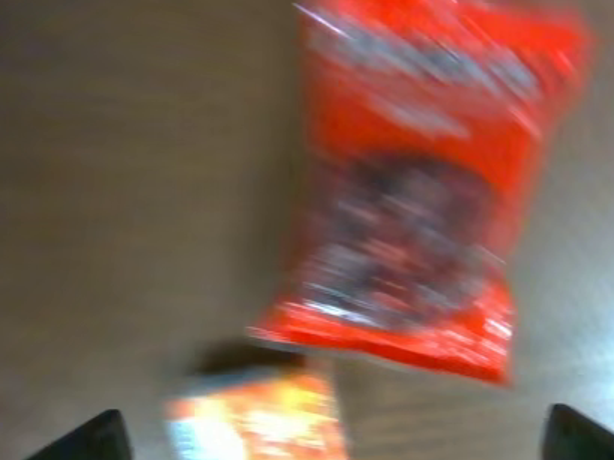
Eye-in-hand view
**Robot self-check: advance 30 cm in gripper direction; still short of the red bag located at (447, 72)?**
nope

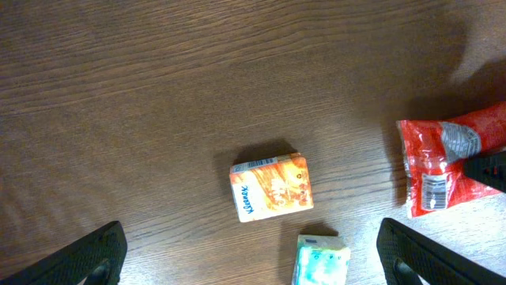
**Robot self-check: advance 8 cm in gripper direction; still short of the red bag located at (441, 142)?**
yep

